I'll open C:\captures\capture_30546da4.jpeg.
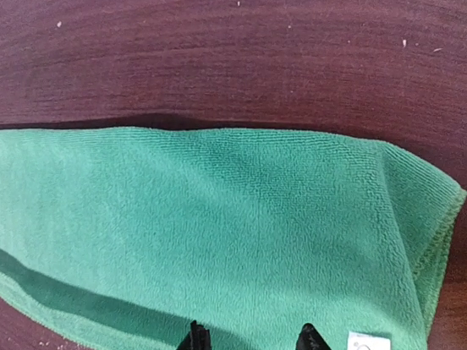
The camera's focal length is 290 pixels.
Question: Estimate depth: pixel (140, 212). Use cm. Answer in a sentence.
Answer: The estimated depth of pixel (140, 212) from the camera is 15.8 centimetres.

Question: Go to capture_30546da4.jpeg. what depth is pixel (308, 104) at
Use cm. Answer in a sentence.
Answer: Measured from the camera, pixel (308, 104) is 15.0 centimetres away.

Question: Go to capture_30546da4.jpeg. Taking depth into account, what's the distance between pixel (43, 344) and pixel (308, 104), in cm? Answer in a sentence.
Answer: The real-world distance between pixel (43, 344) and pixel (308, 104) is approximately 27.9 centimetres.

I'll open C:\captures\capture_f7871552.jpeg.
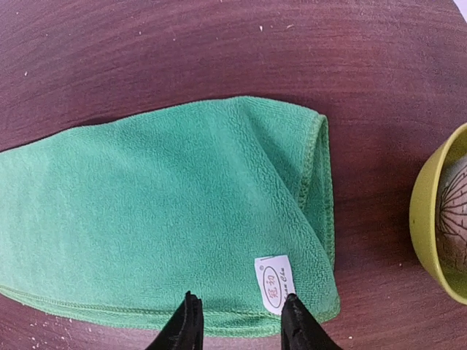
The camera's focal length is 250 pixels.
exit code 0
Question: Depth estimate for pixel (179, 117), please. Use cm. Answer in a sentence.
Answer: The depth of pixel (179, 117) is 15.8 centimetres.

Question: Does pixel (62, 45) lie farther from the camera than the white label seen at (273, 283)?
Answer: yes

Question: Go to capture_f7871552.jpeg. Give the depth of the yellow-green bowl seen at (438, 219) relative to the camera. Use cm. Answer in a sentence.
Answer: The yellow-green bowl seen at (438, 219) appears at a camera distance of 10.7 centimetres.

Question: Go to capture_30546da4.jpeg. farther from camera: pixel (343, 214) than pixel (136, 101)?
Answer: no

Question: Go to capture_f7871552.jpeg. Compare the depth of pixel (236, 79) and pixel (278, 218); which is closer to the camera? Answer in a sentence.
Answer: Comparing pixel (236, 79) with pixel (278, 218), the nearer to the camera is pixel (278, 218).

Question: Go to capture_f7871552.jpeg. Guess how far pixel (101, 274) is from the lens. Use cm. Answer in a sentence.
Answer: Relative to the camera, pixel (101, 274) sits at a depth of 15.2 centimetres.

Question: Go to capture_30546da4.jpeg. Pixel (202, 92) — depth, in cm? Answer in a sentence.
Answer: Pixel (202, 92) is at a depth of 16.3 centimetres.

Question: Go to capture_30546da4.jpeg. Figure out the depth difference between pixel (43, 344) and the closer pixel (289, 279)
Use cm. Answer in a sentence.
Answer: The difference in camera distance, pixel (43, 344) minus pixel (289, 279), is 4.2 centimetres.

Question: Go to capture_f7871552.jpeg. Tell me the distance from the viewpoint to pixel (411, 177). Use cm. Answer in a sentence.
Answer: As far as I can tell, pixel (411, 177) is 14.8 centimetres from the camera.

